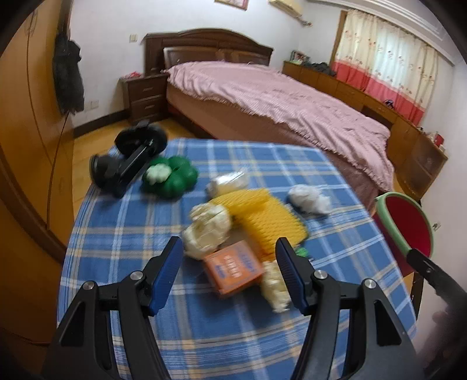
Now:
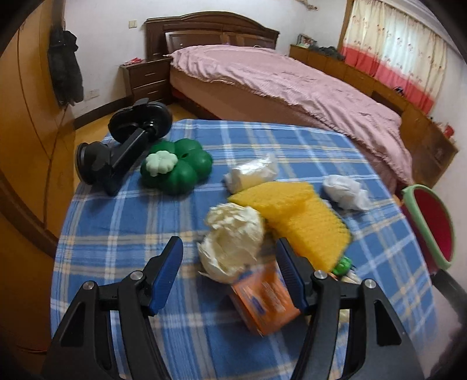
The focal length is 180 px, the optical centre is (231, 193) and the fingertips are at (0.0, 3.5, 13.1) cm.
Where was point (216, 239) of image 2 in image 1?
[196, 228]
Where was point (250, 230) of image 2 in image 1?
[218, 220]
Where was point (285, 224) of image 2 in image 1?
[247, 219]
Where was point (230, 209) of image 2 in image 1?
[206, 207]
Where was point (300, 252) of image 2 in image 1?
[257, 239]
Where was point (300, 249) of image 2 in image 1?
[256, 236]
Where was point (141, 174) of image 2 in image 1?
[142, 181]
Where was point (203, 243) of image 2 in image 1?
[186, 231]
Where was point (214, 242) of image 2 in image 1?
[194, 230]
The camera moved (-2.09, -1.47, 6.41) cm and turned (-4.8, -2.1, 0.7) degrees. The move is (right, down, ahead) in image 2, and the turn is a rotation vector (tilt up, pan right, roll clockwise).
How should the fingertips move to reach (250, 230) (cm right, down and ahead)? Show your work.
In image 1: (218, 220)
Lens distortion: small
With the camera's turn undone = (218, 220) rotated by (4.8, 2.1, -0.7) degrees = (225, 205)
Disparity in x = 225 - 250 = -25 px
Pixels from centre = 225 - 231 = -6 px
Depth = (focal length * move right - pixels from centre * move ahead) / disparity = (180 * (-2.09) - (-6) * 6.41) / (-25) = (-376.2 - (-38.46)) / (-25) = -337.74 / (-25) = 13.5 cm
Right of the camera = (x - centre x) * depth / focal length = (250 - 231) * 13.5 / 180 = 1.4 cm
Down from the camera = (y - centre y) * depth / focal length = (230 - 193) * 13.5 / 180 = 2.8 cm
Offset = (right, down, depth) - fingertips = (1.4, 2.8, 13.5) - (0.0, 3.5, 13.1) = (1.4, -0.7, 0.4) cm
Would the fingertips close on that exact spot? maybe
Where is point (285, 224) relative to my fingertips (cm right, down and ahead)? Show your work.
In image 1: (247, 219)
Lens distortion: too large to triangulate
Depth by eye ≈ 15.3 cm
Right of the camera ≈ 4.8 cm
Down from the camera ≈ 2.8 cm
Offset = (right, down, depth) - fingertips = (4.8, 2.8, 15.3) - (0.0, 3.5, 13.1) = (4.8, -0.7, 2.2) cm
Would the fingertips close on that exact spot? no
